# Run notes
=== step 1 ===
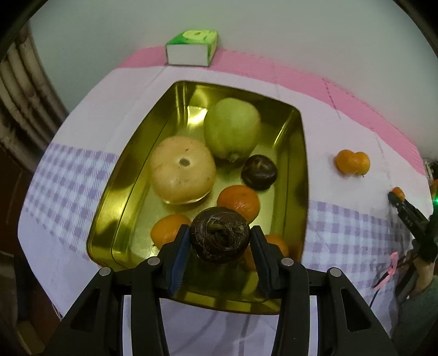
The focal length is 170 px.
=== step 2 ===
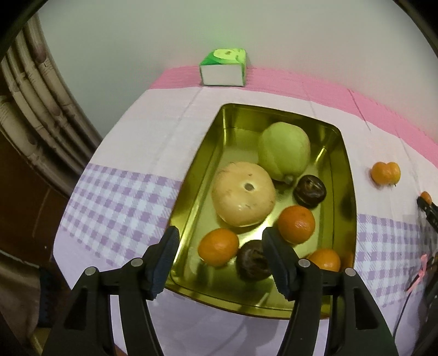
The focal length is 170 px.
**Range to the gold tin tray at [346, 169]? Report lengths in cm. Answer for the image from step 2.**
Approximately 15.7 centimetres.

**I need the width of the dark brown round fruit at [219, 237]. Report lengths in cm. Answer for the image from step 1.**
Approximately 3.9 centimetres.

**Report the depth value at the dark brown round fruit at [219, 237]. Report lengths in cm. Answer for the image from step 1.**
Approximately 10.1 centimetres.

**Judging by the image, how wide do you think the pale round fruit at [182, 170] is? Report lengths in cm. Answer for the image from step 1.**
Approximately 6.0 centimetres.

